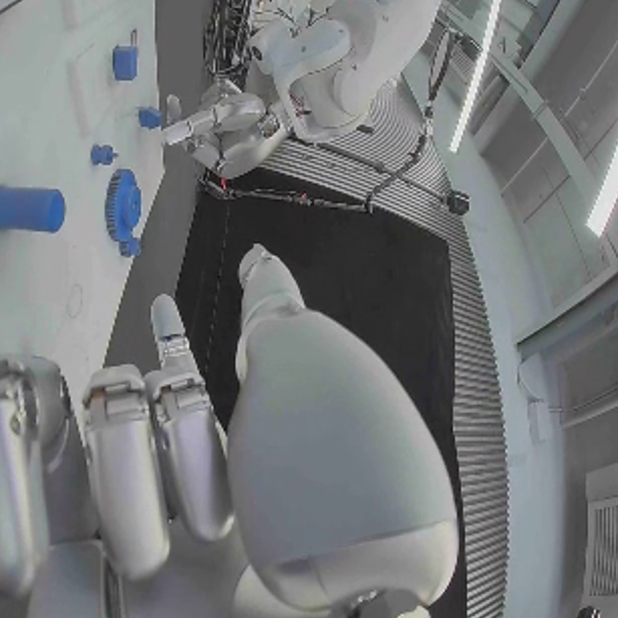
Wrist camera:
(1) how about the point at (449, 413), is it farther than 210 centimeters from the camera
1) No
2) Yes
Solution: 1
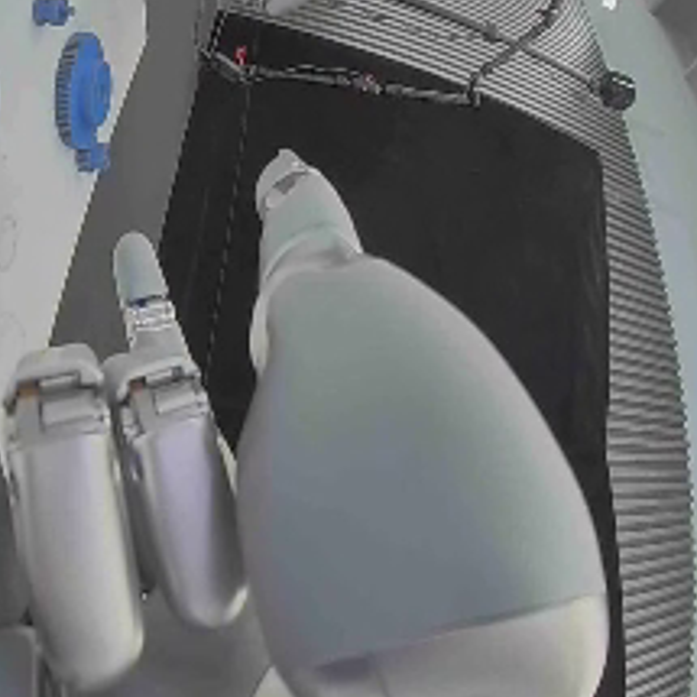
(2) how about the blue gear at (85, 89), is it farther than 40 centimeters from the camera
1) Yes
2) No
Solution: 2
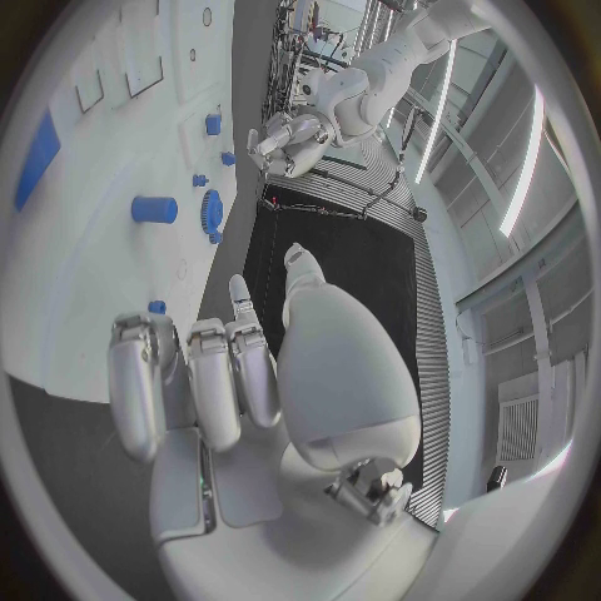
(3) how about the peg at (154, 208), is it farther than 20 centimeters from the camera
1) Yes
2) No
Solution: 2
